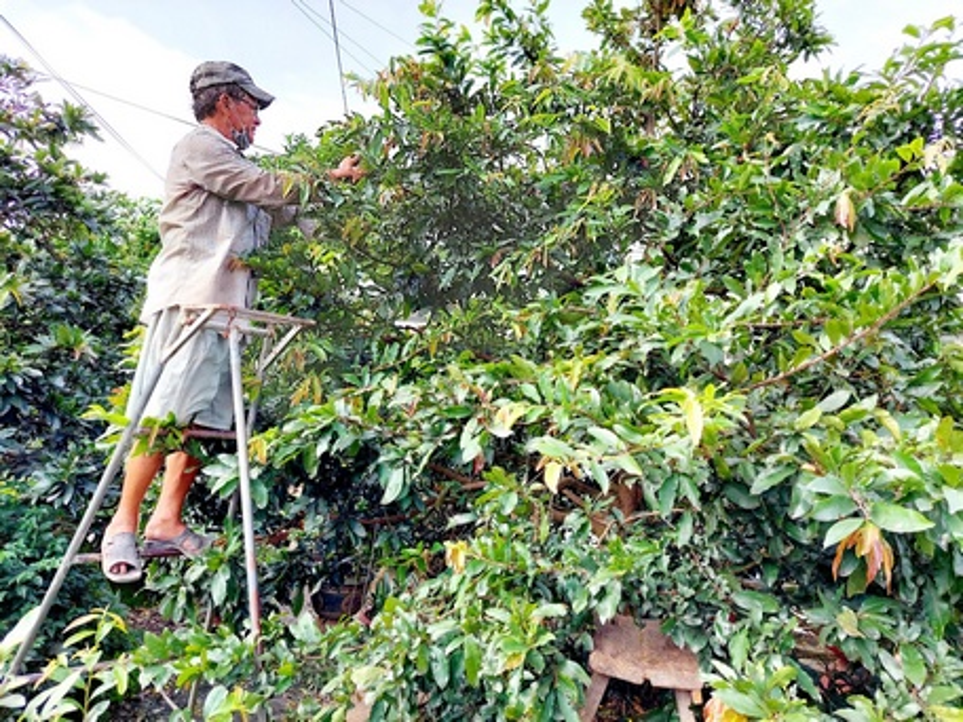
What depth would a depth sensor at the camera report for the light gray shirt at (212, 222)? 2.65 m.
For this image, determine the depth of the ladder leg at (246, 486). 2.23 m.
between the metal stepladder and the point at (330, 231) which is further from camera The point at (330, 231).
Along the viewing direction, how far away is the sandal at (180, 545)? 2.51 m.
How far is the point at (531, 199) from where the picture was taken? 2.77 m.
